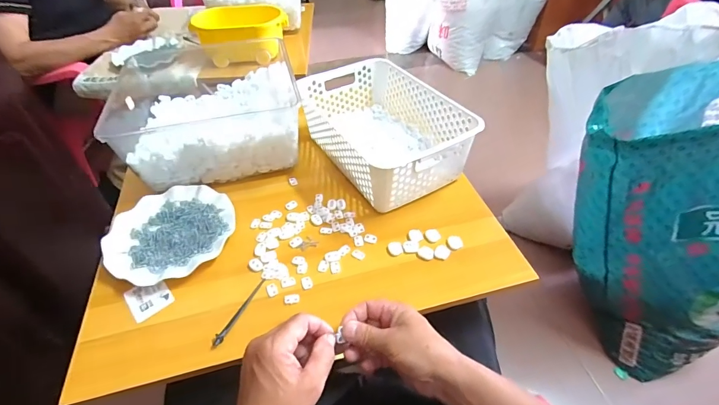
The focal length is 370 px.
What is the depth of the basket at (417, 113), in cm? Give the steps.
Opposite edges: (342, 66), (448, 184)
Actual span ~ 28.8 cm
Span in the image = sqrt((448 - 342)**2 + (184 - 66)**2) = 159 px
Distance from the camera = focal length * actual span / span in the image = 370 * 28.8 / 159 = 67.0 cm
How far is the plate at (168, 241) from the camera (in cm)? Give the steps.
Opposite edges: (102, 257), (235, 212)
Actual span ~ 21.5 cm
Span in the image = sqrt((235 - 102)**2 + (257 - 212)**2) = 140 px
Distance from the camera = focal length * actual span / span in the image = 370 * 21.5 / 140 = 56.8 cm
